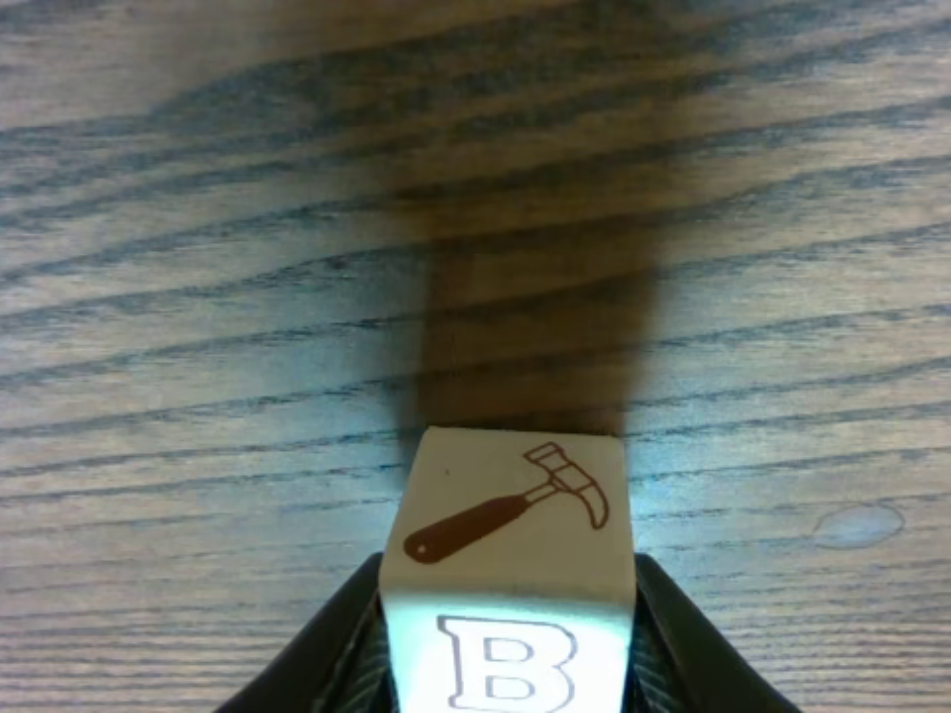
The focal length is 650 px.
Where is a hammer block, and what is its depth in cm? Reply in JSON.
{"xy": [514, 519], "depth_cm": 8.6}
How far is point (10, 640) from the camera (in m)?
0.13
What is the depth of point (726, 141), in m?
0.08
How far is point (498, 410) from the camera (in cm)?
9.8
